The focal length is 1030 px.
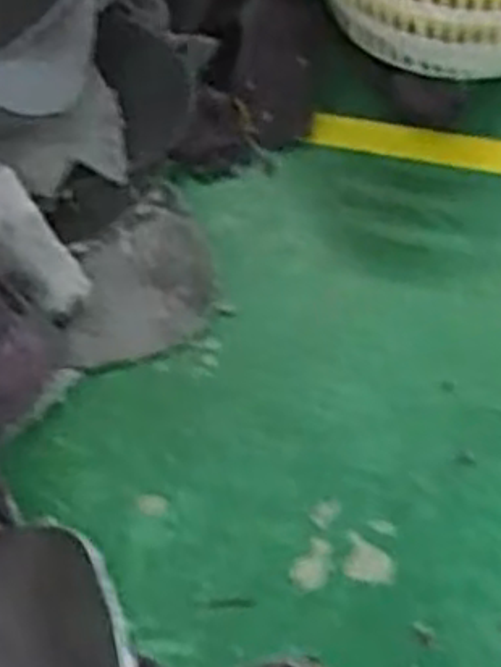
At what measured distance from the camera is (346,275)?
108.2 centimetres

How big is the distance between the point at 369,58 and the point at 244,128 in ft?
0.535

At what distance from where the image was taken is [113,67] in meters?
1.155

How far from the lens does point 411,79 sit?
1.173 m

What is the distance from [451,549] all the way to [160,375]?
32.4 cm

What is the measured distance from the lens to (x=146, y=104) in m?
1.175

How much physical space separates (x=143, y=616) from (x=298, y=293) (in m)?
0.353

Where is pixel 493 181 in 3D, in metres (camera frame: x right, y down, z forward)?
(0.260, -0.164, 1.116)

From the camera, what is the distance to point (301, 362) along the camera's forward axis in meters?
1.051

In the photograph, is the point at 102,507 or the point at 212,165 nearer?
the point at 102,507

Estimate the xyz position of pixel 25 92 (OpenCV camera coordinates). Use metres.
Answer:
(-0.248, -0.265, 1.106)

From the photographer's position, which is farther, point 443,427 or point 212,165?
point 212,165

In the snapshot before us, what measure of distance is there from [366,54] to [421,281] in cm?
28.0

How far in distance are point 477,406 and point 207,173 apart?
38.3 cm

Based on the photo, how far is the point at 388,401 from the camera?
40.43 inches

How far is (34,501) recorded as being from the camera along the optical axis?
982 mm

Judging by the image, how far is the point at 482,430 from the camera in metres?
1.007

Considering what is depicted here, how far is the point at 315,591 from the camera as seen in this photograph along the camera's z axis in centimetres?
94.4

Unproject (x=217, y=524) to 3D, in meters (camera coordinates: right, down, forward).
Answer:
(-0.031, 0.173, 0.968)

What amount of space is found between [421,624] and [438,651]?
2.6cm
